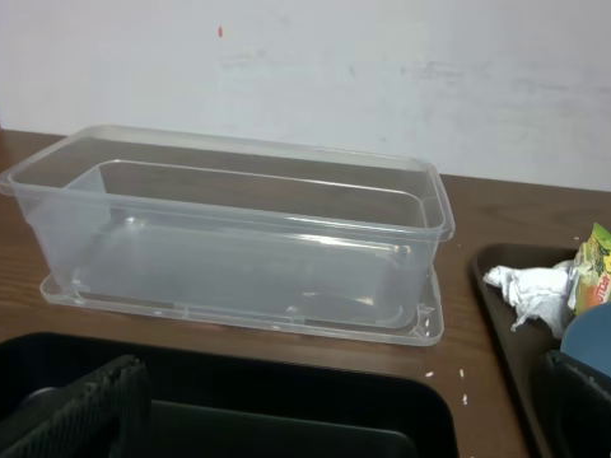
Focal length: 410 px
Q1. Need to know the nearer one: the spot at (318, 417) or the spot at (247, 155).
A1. the spot at (318, 417)

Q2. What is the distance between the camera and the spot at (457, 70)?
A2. 21.0 inches

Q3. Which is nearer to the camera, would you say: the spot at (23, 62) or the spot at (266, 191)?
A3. the spot at (266, 191)

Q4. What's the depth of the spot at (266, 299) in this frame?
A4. 12.9 inches

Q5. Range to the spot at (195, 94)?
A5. 23.5 inches

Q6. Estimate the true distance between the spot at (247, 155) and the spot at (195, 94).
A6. 10.0 inches

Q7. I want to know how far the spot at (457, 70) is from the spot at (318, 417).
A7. 18.5 inches

